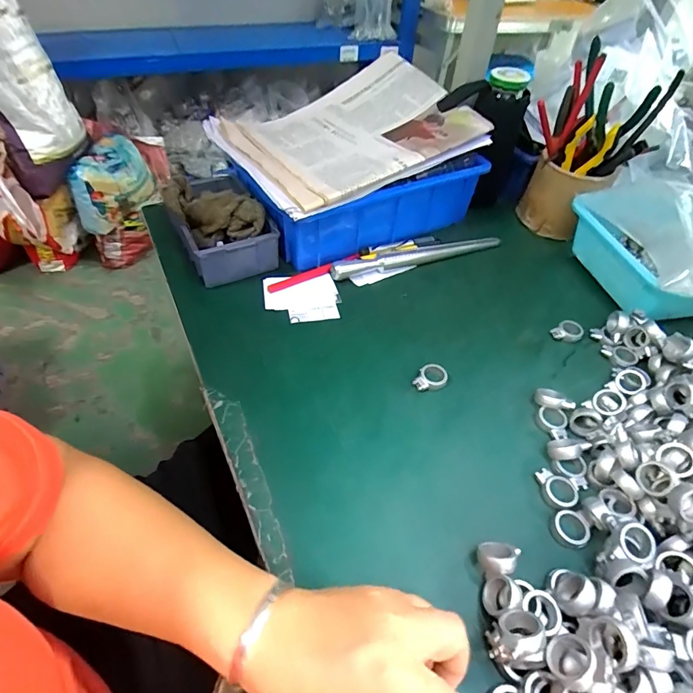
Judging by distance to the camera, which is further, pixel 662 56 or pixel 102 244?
pixel 102 244

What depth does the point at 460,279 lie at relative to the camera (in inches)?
20.44

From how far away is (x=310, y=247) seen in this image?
49.7cm

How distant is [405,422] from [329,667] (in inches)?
7.87

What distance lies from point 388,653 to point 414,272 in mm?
401

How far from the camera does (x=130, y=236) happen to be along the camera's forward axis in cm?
173.3

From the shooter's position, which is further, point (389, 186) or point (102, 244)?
point (102, 244)

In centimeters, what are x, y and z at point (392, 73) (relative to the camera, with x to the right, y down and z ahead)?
(6.1, -35.9, 55.8)

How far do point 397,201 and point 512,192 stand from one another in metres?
0.223

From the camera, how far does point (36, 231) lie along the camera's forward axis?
4.878ft

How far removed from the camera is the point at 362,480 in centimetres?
34.6

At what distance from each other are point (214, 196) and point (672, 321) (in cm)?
54.8

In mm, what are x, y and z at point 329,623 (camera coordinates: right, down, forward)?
(-9, 149, 229)

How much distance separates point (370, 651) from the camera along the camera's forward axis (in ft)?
0.700

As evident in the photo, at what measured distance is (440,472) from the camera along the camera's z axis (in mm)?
353

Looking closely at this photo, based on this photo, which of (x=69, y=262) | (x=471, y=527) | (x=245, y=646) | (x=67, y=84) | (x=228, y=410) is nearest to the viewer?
(x=245, y=646)

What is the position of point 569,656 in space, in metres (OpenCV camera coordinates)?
(0.129, 0.179, 0.246)

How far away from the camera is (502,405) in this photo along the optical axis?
0.404 meters

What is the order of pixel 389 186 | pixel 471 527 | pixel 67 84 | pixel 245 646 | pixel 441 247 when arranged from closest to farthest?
pixel 245 646, pixel 471 527, pixel 389 186, pixel 441 247, pixel 67 84

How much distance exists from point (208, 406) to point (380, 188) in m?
0.298

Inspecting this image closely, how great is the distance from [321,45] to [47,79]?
116.0cm

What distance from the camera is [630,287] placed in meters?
0.458
